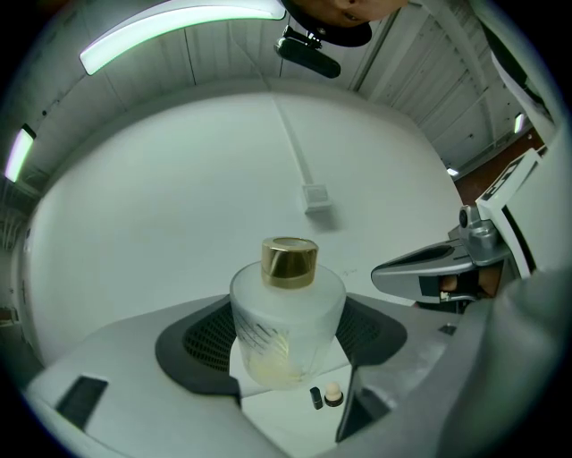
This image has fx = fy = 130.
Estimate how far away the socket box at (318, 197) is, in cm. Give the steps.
Physical size ≈ 8.2 cm
Edge pixels: (303, 199), (328, 197)
Apparent size = √((328 - 303)² + (199 - 197)²) = 25 px
Distance from the camera = focal length · physical size / apparent size = 130 · 8.2 / 25 = 42.6 cm
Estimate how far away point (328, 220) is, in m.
0.452
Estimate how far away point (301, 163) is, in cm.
50.3
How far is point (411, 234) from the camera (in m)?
0.516
